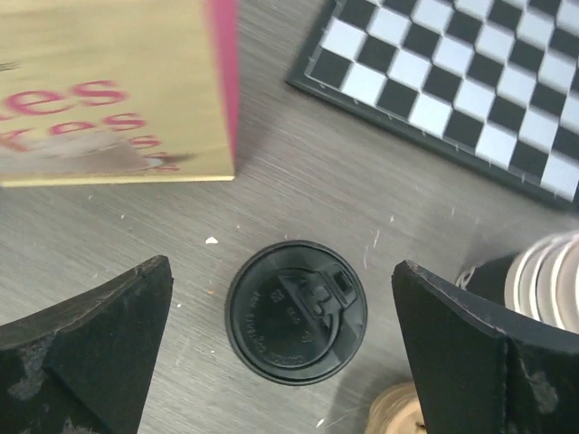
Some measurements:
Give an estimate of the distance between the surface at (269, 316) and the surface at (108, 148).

5.9 inches

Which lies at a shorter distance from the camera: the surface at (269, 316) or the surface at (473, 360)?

the surface at (473, 360)

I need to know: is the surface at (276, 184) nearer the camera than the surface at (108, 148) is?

no

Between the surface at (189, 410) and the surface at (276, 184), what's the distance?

8.3 inches

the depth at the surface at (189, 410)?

12.8 inches

